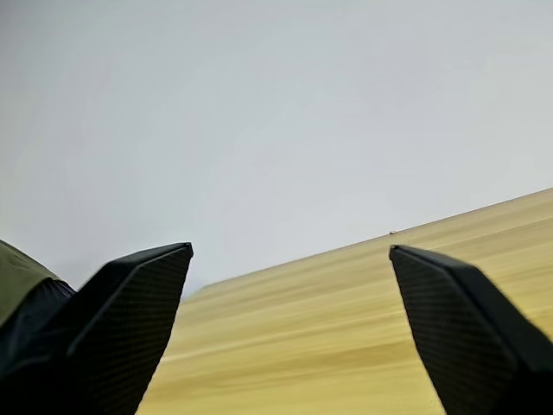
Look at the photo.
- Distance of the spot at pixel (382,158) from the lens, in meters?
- The camera is 0.664 m from the spot at pixel (382,158).
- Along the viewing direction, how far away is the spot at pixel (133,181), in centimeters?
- Somewhere near 81.1 cm.
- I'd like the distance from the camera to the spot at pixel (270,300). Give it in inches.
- Roughly 21.5 in from the viewpoint.
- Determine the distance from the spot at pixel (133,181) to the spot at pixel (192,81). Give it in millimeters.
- Roughly 350 mm in a straight line.
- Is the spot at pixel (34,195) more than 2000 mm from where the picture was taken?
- No
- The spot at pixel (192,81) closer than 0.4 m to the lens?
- No
